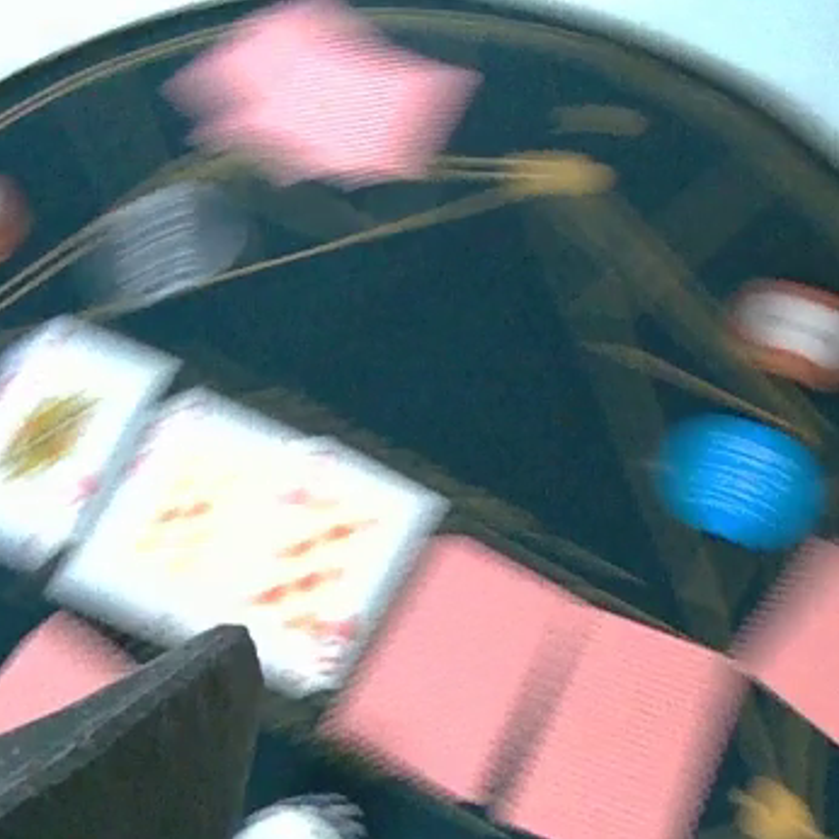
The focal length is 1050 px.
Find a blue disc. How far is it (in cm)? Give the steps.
Location: (745, 481)
Edges: (663, 459), (824, 505)
Apparent size = √((824 − 663)² + (505 − 459)²) = 167 px
Physical size ≈ 6.7 cm
Distance = focal length × physical size / apparent size = 1050 × 6.7 / 167 = 42.1 cm
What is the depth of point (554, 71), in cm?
48.9
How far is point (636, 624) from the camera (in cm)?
41.0
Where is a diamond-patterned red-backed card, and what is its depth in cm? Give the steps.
Location: (624, 760)
Edges: (548, 713), (710, 778)
Apparent size = √((710 − 548)² + (778 − 713)²) = 175 px
Physical size ≈ 6.6 cm
Distance = focal length × physical size / apparent size = 1050 × 6.6 / 175 = 39.6 cm
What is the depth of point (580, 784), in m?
0.392
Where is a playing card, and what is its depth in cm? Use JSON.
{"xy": [73, 389], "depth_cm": 44.4}
